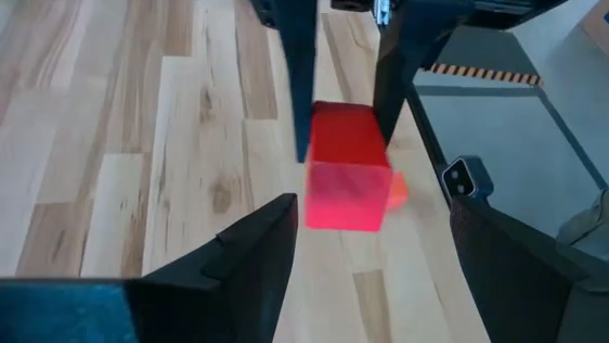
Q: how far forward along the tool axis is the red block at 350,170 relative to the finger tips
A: Close to 1.2 cm.
